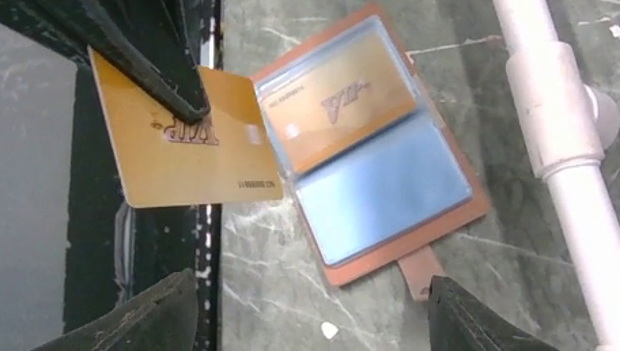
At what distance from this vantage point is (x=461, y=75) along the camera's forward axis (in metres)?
0.367

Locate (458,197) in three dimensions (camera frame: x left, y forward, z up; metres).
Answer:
(-0.085, 0.335, -0.013)

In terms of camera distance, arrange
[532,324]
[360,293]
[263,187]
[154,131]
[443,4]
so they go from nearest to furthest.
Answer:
[154,131]
[263,187]
[532,324]
[360,293]
[443,4]

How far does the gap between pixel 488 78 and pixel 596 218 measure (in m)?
0.124

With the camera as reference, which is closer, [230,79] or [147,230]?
[230,79]

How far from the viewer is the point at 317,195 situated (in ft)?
1.202

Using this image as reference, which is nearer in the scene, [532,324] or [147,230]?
[532,324]

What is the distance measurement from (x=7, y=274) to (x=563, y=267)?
1.273 ft

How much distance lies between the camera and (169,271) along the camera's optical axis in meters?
0.401

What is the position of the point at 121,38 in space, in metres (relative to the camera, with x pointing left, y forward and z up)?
(0.056, 0.181, 0.041)

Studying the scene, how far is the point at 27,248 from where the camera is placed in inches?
17.47

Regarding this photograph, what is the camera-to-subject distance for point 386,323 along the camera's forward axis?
1.125 feet

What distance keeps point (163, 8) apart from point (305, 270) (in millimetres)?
206

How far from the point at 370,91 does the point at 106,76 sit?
207 mm

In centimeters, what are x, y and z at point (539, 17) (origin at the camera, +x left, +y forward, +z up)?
(-11.7, 30.1, 8.0)

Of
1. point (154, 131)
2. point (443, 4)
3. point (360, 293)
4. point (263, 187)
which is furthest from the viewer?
point (443, 4)

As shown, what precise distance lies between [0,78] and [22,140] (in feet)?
0.214

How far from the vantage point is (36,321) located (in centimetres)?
42.4

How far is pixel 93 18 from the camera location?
173 mm

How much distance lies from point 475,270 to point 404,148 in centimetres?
8.3

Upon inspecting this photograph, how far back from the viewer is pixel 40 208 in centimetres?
44.9

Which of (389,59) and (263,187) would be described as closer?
(263,187)

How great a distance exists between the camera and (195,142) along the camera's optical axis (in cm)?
20.8
